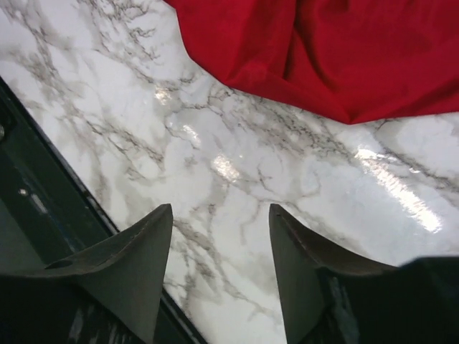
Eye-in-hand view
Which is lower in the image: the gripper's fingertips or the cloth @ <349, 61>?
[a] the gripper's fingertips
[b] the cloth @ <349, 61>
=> a
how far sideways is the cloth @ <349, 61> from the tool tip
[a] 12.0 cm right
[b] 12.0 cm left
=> a
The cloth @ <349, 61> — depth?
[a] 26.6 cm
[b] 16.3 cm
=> a
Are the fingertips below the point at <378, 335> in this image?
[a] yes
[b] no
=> b
